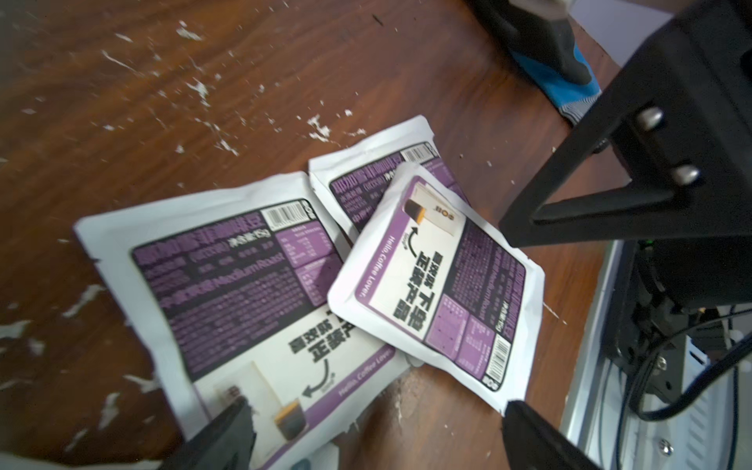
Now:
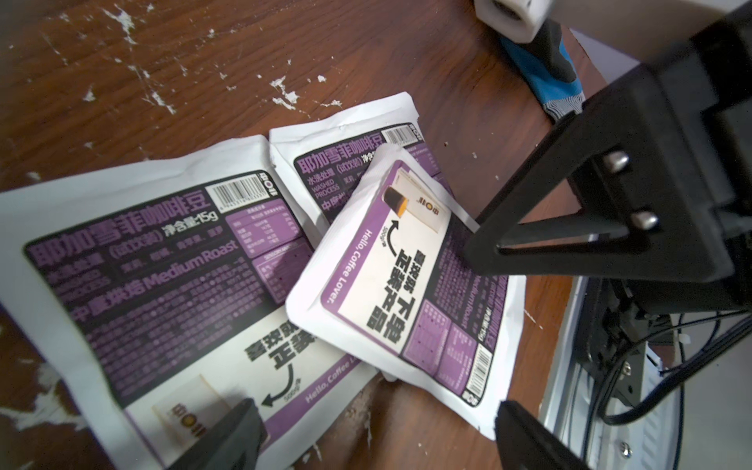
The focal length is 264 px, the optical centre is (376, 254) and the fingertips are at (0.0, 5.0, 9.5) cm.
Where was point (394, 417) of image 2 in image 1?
[421, 399]
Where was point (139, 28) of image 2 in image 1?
[211, 93]
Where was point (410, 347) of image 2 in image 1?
[431, 334]
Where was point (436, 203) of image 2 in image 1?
[451, 210]
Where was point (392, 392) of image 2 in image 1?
[419, 377]
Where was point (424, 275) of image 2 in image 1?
[442, 273]
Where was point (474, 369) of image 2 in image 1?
[493, 357]
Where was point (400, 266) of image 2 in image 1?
[420, 265]
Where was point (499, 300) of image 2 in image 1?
[516, 295]
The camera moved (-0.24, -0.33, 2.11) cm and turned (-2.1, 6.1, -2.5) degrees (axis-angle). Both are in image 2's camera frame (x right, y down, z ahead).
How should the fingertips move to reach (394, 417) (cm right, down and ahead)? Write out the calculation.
In image 1: (421, 399)
Lens distortion: small
With the camera's turn undone = (421, 399) rotated by (2.1, -6.1, 2.5) degrees = (386, 386)
Disparity in y = 386 - 417 = -31 px
Pixels from centre = 386 - 254 = 132 px
Depth = (focal length * move down - pixels from centre * move ahead) / disparity = (264 * (-0.33) - 132 * 2.11) / (-31) = (-87.12 - 278.52) / (-31) = -365.64 / (-31) = 11.8 cm
Right of the camera ≈ 0.8 cm
Down from the camera ≈ 6.8 cm
From the fingertips = (right, down, depth) - fingertips = (0.8, 6.8, 11.8) - (0.0, 5.0, 9.5) = (0.8, 1.8, 2.3) cm
Between the fingers? no
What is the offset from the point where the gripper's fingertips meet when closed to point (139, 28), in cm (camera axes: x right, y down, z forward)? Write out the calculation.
In image 1: (211, 93)
Lens distortion: small
With the camera's turn undone = (211, 93) rotated by (2.1, -6.1, 2.5) degrees = (172, 58)
Disparity in x = 172 - 139 = 33 px
Pixels from centre = 172 - 376 = -204 px
Depth = (focal length * move right - pixels from centre * move ahead) / disparity = (264 * (-0.24) - (-204) * 2.11) / 33 = (-63.36 - (-430.44)) / 33 = 367.08 / 33 = 11.1 cm
Right of the camera ≈ -9.9 cm
Down from the camera ≈ -8.9 cm
From the fingertips = (right, down, depth) - fingertips = (-9.9, -8.9, 11.1) - (0.0, 5.0, 9.5) = (-9.9, -13.9, 1.6) cm
Between the fingers? no
